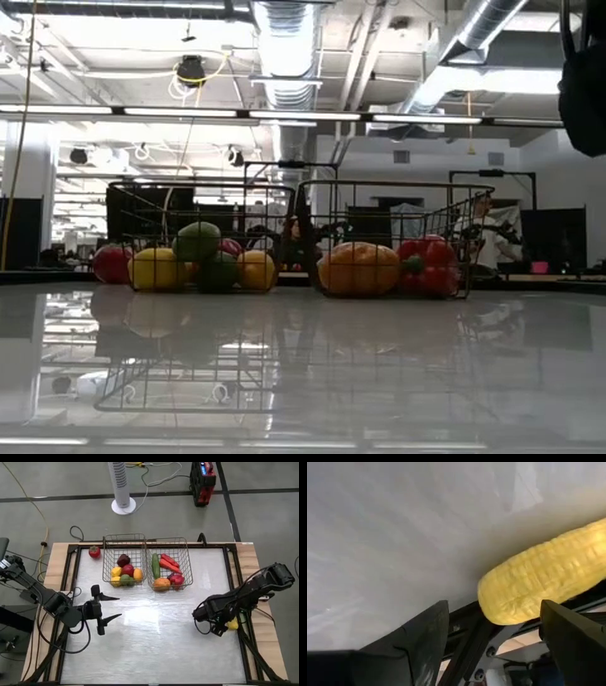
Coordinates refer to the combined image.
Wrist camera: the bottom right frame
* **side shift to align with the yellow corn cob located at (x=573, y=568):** right by 4.6 cm
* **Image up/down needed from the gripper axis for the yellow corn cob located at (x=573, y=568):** up
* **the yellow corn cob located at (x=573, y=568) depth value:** 11.5 cm
